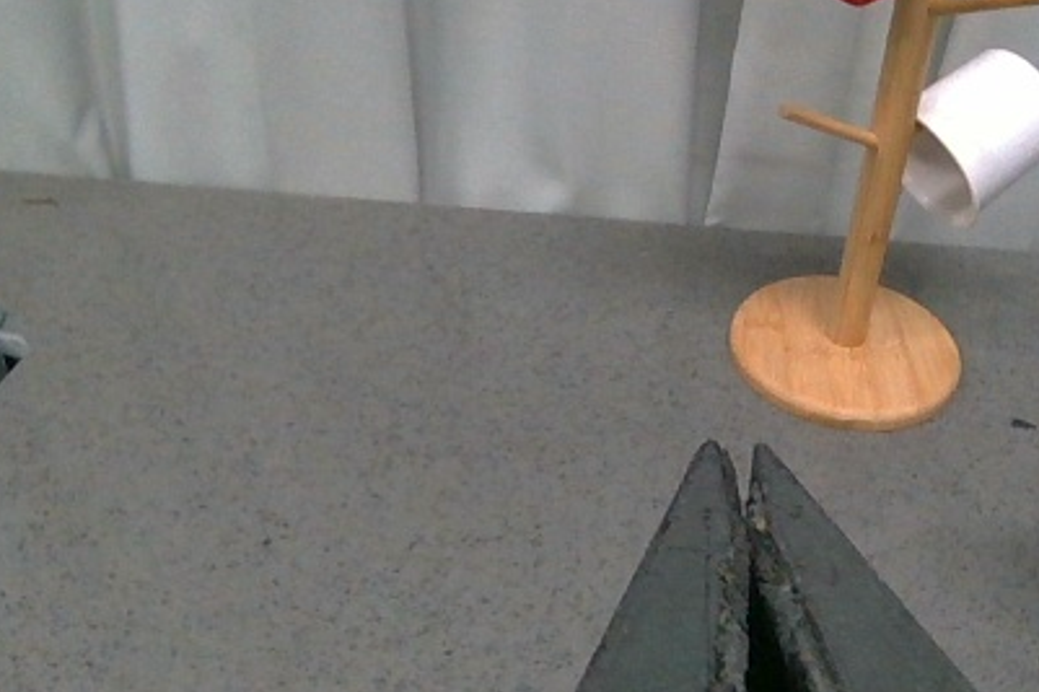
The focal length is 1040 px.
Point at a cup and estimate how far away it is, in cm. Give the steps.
Pixel: (993, 115)
Edge pixels: (912, 195), (1037, 70)
Size in the image = sqrt((1037 - 912)^2 + (195 - 70)^2) = 177 px
Physical size ≈ 9.2 cm
Depth = focal length * physical size / size in the image = 1040 * 9.2 / 177 = 54.1 cm
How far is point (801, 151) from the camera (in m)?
0.66
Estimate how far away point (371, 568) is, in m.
0.44
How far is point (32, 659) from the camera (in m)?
0.40
